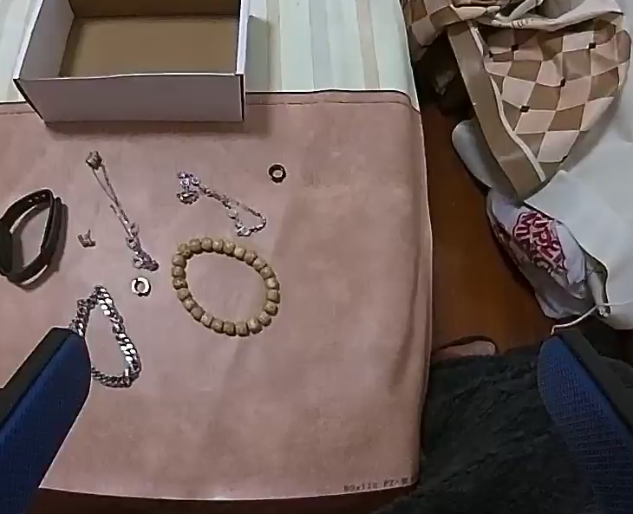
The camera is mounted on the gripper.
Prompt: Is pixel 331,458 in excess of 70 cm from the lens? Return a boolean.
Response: false

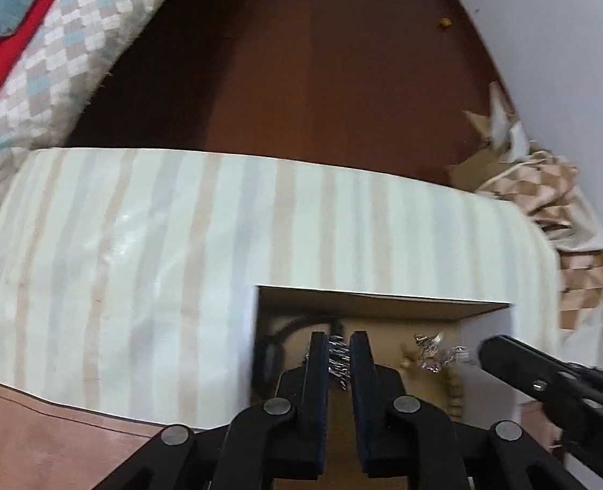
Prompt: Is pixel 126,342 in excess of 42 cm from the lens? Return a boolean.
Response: false

